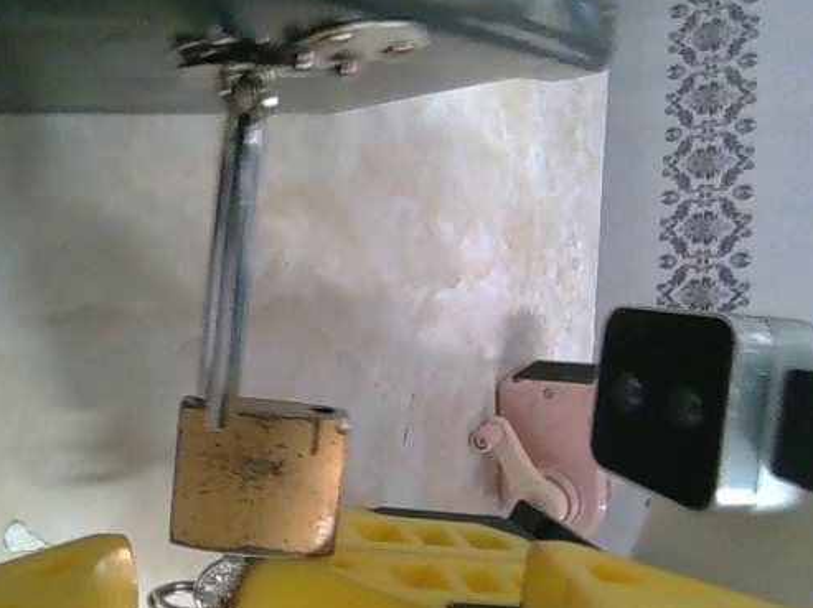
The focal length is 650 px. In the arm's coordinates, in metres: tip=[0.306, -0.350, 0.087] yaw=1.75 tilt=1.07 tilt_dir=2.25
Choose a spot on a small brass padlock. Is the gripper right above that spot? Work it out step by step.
Small brass padlock: pixel (256, 478)
Spot straight below the gripper: (188, 534)
Error right in the picture ≈ 0.007 m
Error up in the picture ≈ 0.010 m
Picture right, in the arm's axes = (cos(yaw), sin(yaw)) = (cos(1.75), sin(1.75)) = (-0.178, 0.984)
Picture up, in the arm's axes = (-sin(yaw), cos(yaw)) = (-0.984, -0.178)
Move = error right · picture right + error up · picture up = 0.007 · (-0.178, 0.984) + 0.010 · (-0.984, -0.178) = (-0.011, 0.005) m
Goal = tip + move = (0.306, -0.350) + (-0.011, 0.005) = (0.295, -0.345) m
Distance to move = √((-0.011)² + 0.005²) = 0.012 m
Lined up (within 0.02 m)? 0.012 < 0.02, so yes
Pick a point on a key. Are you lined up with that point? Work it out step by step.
Key: pixel (205, 590)
Spot straight below the gripper: (188, 534)
Error right in the picture ≈ 0.008 m
Error up in the picture ≈ -0.013 m
Picture right, in the arm's axes = (cos(yaw), sin(yaw)) = (cos(1.75), sin(1.75)) = (-0.178, 0.984)
Picture up, in the arm's axes = (-sin(yaw), cos(yaw)) = (-0.984, -0.178)
Move = error right · picture right + error up · picture up = 0.008 · (-0.178, 0.984) + (-0.013) · (-0.984, -0.178) = (0.011, 0.010) m
Goal = tip + move = (0.306, -0.350) + (0.011, 0.010) = (0.317, -0.340) m
Distance to move = √(0.011² + 0.010²) = 0.015 m
Lined up (within 0.02 m)? 0.015 < 0.02, so yes
